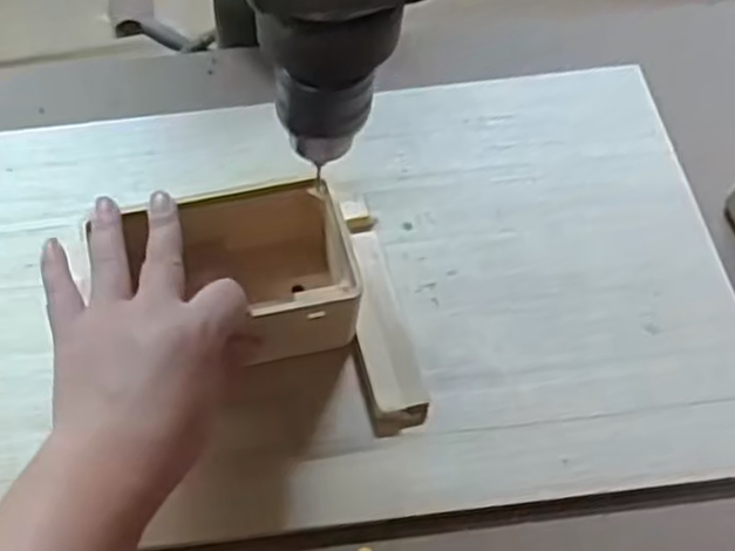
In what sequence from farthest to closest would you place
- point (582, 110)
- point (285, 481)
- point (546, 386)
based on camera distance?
1. point (582, 110)
2. point (546, 386)
3. point (285, 481)

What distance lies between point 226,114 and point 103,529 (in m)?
0.283

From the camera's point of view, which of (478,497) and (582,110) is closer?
(478,497)

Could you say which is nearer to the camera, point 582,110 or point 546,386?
point 546,386

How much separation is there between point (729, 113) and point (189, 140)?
67.0 centimetres

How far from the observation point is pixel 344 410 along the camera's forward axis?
15.74 inches

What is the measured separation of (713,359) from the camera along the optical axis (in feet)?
1.434

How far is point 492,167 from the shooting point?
482mm

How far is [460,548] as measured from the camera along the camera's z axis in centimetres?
37.4

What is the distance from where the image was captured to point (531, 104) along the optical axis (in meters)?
0.510

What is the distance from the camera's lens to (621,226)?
47.0cm

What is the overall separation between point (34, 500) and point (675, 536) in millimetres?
302

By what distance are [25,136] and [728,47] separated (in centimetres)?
74.3

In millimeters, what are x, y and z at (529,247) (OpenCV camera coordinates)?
(86, -13, 459)

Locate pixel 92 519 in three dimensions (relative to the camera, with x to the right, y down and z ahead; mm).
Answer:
(-98, 87, 267)

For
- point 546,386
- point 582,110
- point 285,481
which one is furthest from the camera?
point 582,110

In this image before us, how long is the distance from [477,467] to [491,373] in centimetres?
5.2

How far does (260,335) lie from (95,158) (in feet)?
0.572

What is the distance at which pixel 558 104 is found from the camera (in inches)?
20.23

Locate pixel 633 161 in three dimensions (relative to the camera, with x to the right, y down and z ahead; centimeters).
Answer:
(14.8, -6.3, 49.4)

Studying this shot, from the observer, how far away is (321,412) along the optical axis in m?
0.396

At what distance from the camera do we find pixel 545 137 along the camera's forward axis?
495 millimetres
